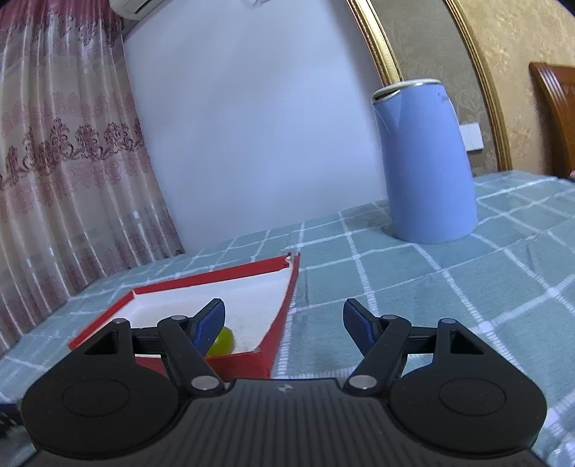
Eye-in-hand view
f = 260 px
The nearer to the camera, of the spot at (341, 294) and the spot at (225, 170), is the spot at (341, 294).
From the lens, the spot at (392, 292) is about 26.2 centimetres away.
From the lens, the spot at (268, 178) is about 111.6 centimetres away.
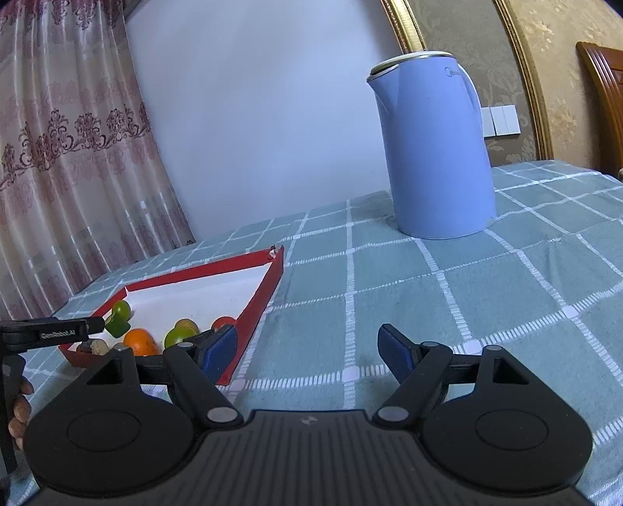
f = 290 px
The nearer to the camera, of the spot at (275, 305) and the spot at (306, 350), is the spot at (306, 350).
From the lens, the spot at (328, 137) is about 97.3 centimetres away.
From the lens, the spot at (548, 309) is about 16.3 centimetres away.
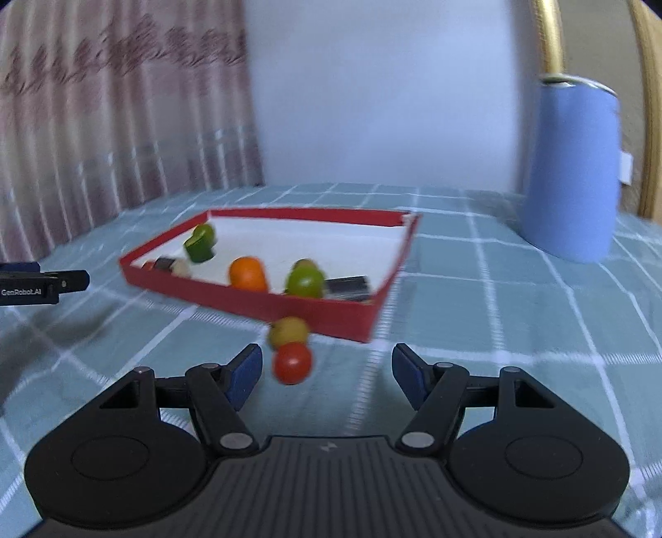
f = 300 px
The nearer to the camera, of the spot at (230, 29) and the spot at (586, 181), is the spot at (586, 181).
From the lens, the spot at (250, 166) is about 139.6 centimetres away.
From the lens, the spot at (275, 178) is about 137.9 centimetres away.
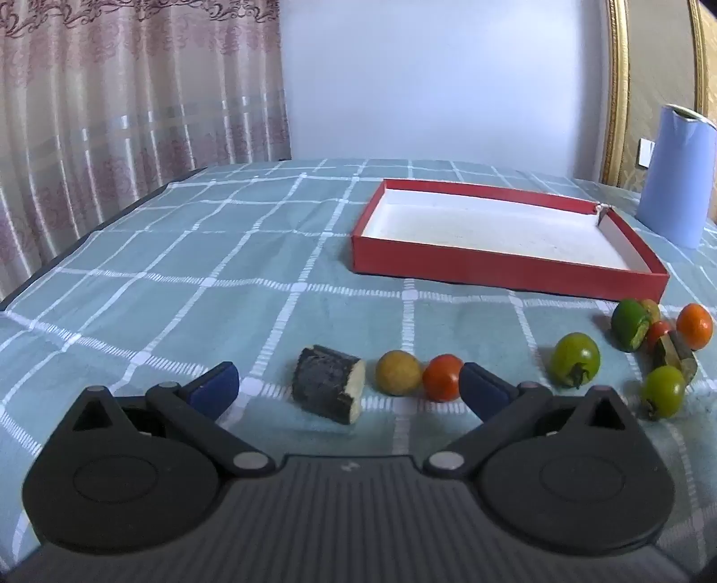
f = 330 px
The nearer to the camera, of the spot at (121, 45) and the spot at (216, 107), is the spot at (121, 45).
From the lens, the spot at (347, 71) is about 104.6 centimetres away.
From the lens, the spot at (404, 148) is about 112.6 centimetres away.
